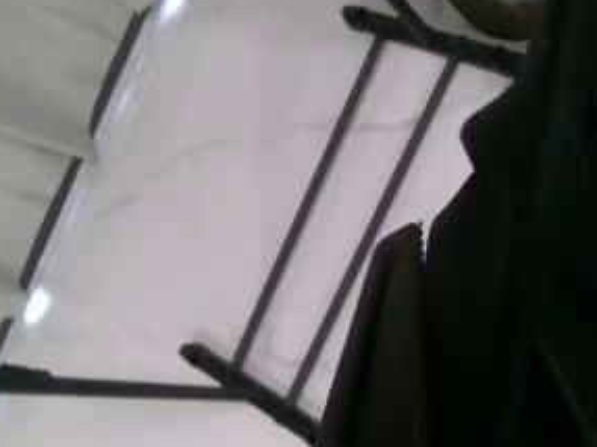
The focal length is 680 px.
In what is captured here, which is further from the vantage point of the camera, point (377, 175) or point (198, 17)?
point (198, 17)

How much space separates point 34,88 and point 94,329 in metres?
0.544

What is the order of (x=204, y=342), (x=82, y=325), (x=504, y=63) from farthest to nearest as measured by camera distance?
(x=82, y=325) > (x=204, y=342) > (x=504, y=63)

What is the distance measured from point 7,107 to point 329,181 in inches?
28.70

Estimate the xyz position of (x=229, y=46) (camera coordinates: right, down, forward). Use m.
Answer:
(-0.143, -0.384, 1.528)

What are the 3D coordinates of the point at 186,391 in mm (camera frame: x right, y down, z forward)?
(-171, 263, 1061)

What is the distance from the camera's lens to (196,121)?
1520mm

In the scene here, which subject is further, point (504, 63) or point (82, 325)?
point (82, 325)

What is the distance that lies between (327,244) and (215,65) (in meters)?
0.535

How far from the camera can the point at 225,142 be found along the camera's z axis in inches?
57.42

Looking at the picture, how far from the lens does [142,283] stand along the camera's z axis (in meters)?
1.476

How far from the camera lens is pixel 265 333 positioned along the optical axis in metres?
1.266

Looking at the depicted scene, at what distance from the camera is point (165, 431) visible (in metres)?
1.335

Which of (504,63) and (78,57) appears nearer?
(504,63)

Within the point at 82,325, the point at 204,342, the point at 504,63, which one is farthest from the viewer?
the point at 82,325

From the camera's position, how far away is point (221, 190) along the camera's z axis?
4.679 feet

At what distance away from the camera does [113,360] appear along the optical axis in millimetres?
1463

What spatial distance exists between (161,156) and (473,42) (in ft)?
2.400

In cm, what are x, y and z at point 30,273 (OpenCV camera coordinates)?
(-62.1, 12.0, 165.6)

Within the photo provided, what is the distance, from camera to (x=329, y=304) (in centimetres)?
120.7

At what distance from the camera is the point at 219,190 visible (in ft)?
4.691

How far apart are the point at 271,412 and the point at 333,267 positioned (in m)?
0.279

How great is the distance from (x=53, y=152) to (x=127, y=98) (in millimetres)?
210
